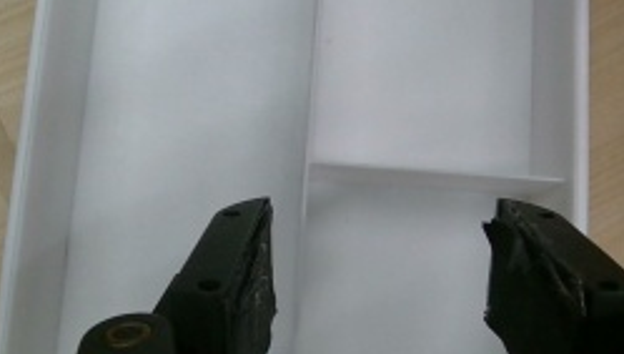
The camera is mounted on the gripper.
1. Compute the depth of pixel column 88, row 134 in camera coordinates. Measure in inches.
7.2 in
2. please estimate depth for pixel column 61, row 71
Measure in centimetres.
17.3 cm
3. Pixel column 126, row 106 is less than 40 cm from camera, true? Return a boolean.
true
